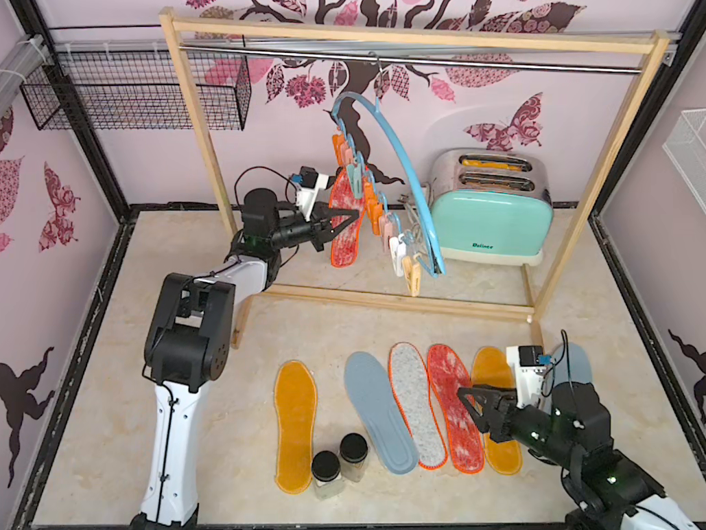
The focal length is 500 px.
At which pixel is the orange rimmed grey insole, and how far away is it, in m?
(407, 367), 0.956 m
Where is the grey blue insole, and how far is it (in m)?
(366, 375), 0.954 m
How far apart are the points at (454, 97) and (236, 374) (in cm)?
72.9
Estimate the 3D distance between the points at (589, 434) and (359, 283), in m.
0.566
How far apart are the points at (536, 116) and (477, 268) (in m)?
0.359
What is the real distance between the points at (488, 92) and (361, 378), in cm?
64.4
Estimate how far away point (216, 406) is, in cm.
92.1
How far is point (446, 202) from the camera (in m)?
1.027
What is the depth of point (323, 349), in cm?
99.2
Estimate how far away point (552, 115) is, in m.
1.098
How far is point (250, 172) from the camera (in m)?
0.792
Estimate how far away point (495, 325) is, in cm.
102.6
